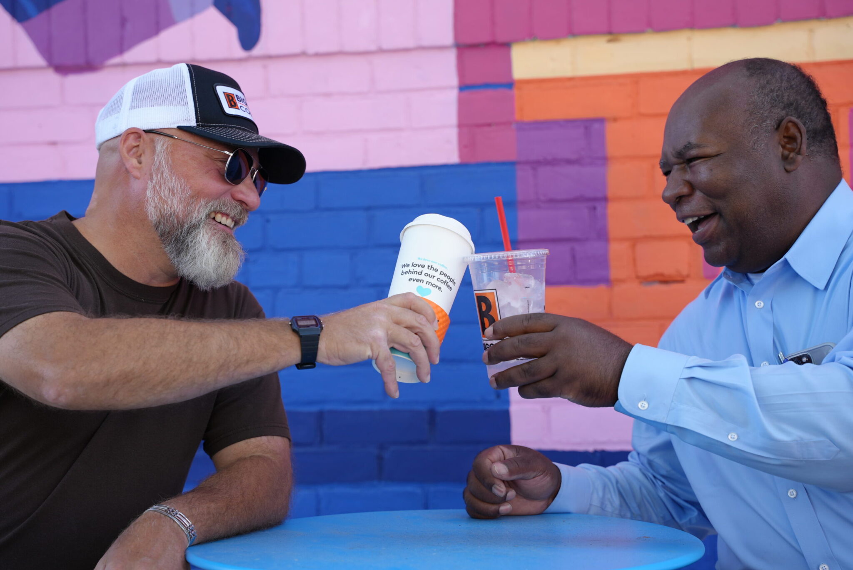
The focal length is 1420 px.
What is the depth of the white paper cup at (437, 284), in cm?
170.4
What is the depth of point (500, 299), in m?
1.63
